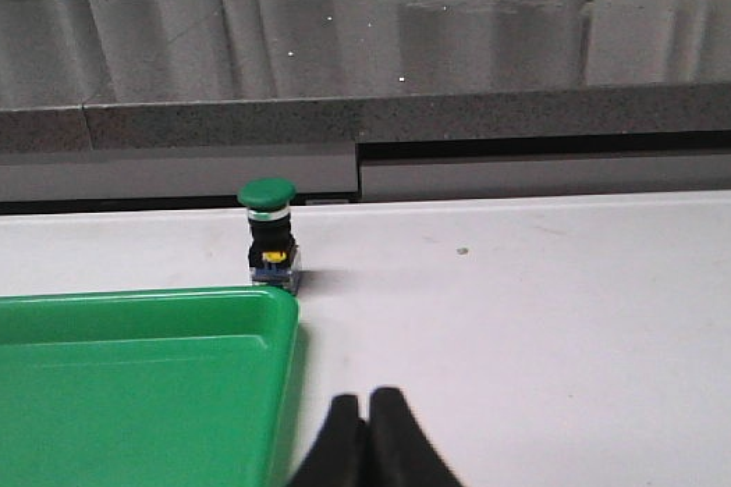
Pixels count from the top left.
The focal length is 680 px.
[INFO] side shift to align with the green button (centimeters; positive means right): -6.6
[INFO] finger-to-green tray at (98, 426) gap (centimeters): 30.1
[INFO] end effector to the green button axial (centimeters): 33.8
